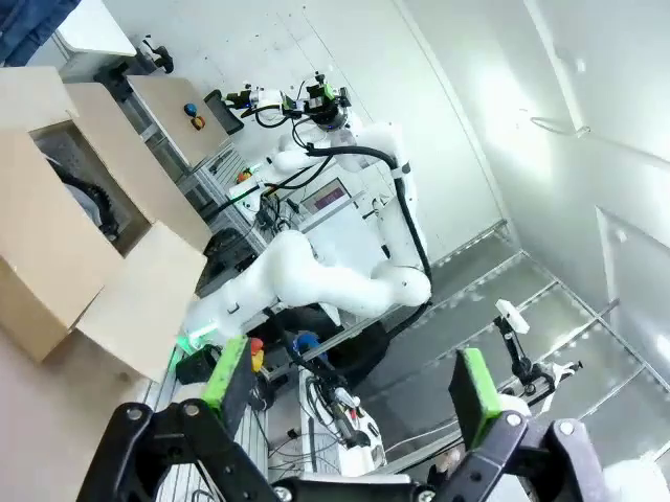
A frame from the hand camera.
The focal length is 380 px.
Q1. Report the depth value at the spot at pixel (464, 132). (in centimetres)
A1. roughly 323.2 centimetres

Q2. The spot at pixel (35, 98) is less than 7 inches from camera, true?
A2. no

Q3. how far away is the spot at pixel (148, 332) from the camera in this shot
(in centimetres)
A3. roughly 44.5 centimetres

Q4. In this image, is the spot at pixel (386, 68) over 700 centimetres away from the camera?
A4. no

